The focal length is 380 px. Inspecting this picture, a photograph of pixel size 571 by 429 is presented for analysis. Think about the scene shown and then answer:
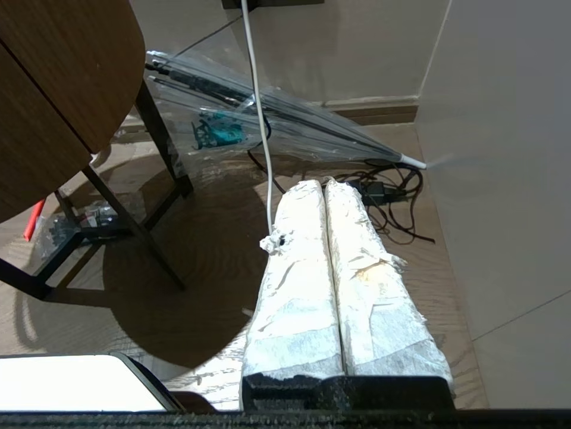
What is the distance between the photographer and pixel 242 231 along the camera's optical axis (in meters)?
0.803

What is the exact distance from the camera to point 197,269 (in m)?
0.763

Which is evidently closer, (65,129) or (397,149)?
(65,129)

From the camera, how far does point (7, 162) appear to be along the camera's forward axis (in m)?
0.301

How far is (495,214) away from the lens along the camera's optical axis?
1.810ft

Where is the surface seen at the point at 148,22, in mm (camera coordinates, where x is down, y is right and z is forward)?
(-335, -239, 671)

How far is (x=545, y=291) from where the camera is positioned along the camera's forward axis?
0.448 m

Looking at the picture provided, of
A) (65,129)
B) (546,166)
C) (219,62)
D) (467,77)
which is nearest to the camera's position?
(65,129)

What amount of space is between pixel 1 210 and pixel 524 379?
0.625 metres

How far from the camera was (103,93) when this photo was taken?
1.122 ft

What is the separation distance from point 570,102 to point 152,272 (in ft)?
2.326

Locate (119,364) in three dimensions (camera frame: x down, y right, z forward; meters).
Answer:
(0.171, -0.190, 0.437)

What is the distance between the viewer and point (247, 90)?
73.7 cm

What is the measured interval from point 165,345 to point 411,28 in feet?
2.382

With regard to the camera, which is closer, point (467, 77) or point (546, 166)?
point (546, 166)

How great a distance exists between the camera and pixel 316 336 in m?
0.070

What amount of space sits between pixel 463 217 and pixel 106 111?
57.2cm

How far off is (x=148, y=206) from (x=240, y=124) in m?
0.281

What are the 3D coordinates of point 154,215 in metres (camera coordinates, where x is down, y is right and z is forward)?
(0.002, -0.266, 0.783)

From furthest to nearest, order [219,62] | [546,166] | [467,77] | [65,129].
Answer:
[219,62] > [467,77] > [546,166] > [65,129]

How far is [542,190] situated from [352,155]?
0.425 metres

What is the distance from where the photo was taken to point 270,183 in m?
0.824

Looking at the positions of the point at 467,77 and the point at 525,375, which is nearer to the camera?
the point at 525,375
